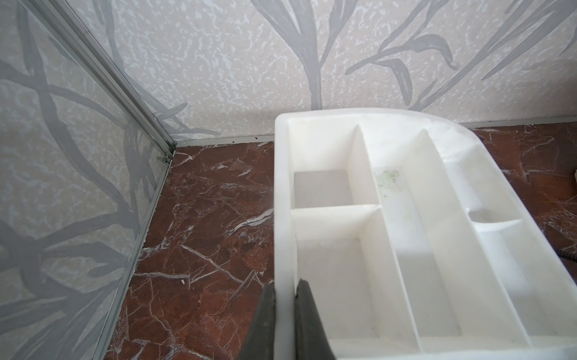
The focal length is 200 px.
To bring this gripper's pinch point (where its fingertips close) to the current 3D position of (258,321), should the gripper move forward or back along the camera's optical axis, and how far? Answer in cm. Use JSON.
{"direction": "back", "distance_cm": 2.4}

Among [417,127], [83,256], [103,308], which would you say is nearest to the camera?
[417,127]

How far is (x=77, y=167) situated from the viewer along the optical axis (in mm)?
341

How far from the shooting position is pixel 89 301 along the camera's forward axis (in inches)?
13.80

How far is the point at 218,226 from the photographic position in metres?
0.40

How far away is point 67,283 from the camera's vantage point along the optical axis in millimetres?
320

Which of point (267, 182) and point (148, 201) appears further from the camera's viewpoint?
point (148, 201)

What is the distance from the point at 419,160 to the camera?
0.664 feet

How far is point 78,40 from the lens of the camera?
32.7cm

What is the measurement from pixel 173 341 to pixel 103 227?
9.38 inches

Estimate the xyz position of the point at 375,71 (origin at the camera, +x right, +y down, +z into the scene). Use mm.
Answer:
(174, -199, 400)

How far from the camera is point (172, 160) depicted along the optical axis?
0.49 metres

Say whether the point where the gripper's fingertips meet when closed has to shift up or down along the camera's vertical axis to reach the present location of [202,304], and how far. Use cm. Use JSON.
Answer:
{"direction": "down", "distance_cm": 14.2}

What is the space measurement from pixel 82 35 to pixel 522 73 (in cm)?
80.5

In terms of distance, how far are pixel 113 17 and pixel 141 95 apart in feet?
0.46

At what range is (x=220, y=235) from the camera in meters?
0.39

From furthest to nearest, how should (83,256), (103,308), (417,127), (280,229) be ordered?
(103,308) > (83,256) > (417,127) > (280,229)

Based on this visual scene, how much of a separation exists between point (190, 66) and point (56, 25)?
182 mm

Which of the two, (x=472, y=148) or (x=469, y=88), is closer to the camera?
(x=472, y=148)

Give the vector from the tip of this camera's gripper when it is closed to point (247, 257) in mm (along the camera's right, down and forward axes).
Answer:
(-71, 81, 266)

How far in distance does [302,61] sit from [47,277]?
0.52m

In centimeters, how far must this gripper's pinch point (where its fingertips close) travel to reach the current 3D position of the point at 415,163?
18.4

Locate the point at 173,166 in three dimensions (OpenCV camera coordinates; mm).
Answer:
(-272, -29, 482)

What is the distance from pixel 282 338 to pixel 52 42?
50.0 centimetres

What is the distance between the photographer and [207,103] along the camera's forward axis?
456 mm

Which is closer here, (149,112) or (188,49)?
(188,49)

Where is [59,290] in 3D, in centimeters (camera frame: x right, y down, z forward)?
(-35.0, 16.1, 31.0)
